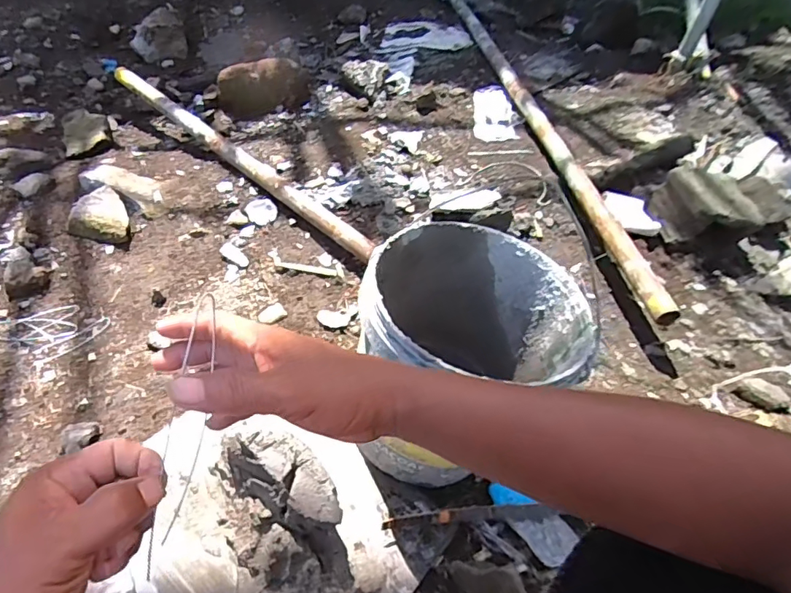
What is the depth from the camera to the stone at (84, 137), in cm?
146.6
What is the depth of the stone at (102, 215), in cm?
115.0
